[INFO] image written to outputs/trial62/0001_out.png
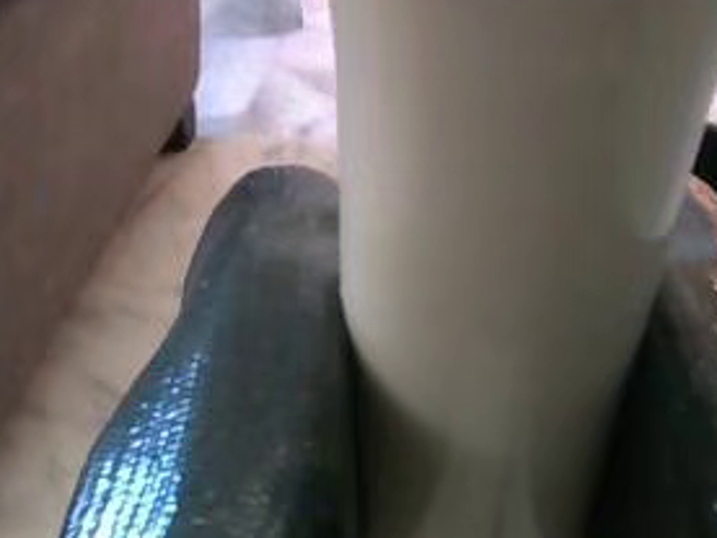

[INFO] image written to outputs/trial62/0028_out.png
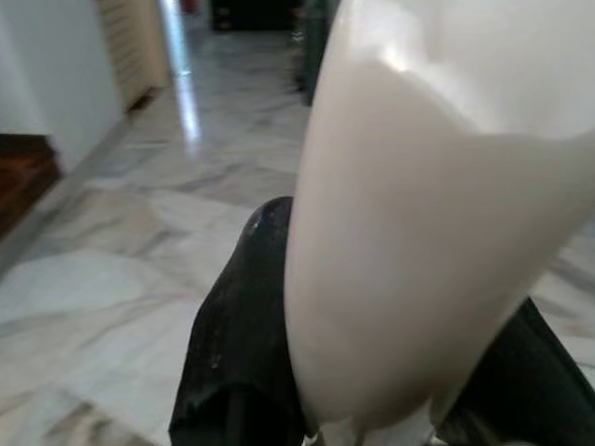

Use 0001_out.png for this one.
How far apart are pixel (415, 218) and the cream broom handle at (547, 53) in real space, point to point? Looks like 13 mm.
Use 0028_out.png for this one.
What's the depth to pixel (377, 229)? Somewhere near 67 mm.
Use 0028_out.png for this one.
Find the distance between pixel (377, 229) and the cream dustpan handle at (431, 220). They're about 9 mm apart.
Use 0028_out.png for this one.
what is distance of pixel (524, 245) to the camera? Pixel (524, 245) sits about 62 mm away.
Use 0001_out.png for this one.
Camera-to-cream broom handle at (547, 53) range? 54 mm, roughly.
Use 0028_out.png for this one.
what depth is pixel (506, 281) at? Around 66 mm.
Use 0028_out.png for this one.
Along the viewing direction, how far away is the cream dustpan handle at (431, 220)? The camera is 63 mm from the cream dustpan handle at (431, 220).
